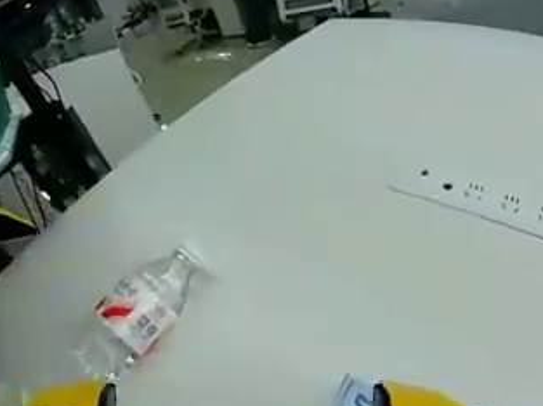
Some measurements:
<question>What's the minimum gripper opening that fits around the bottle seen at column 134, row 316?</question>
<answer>around 2.3 inches</answer>
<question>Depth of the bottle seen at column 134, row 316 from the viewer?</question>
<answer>around 11.4 inches</answer>
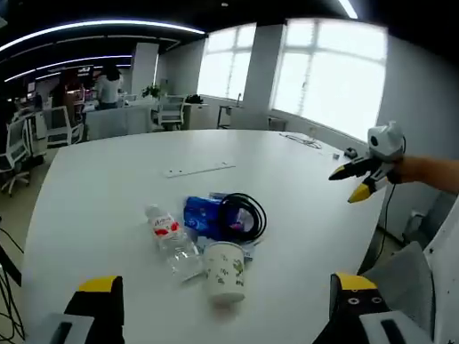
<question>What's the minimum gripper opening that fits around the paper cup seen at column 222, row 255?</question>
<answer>around 2.1 inches</answer>
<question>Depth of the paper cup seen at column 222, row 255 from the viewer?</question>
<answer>around 10.4 inches</answer>
